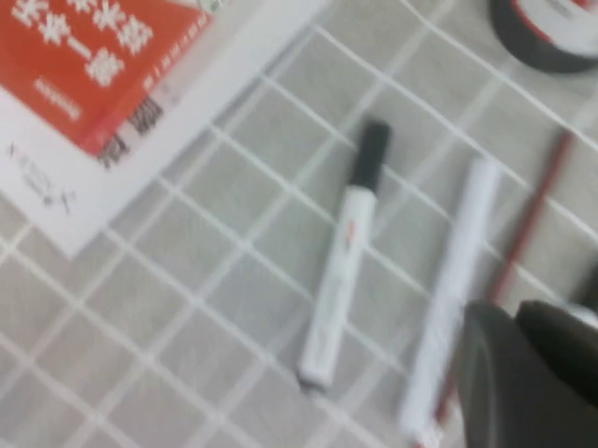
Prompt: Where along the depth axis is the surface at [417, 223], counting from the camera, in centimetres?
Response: Around 29.6 centimetres.

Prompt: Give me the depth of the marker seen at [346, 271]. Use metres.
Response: Around 0.295 metres.

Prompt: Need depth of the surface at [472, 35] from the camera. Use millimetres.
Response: Around 304 millimetres.

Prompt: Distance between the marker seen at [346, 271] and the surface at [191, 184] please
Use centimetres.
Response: Around 9.5 centimetres.

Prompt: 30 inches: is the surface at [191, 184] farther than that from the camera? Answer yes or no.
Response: No.

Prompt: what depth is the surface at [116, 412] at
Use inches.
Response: Around 11.5 inches.

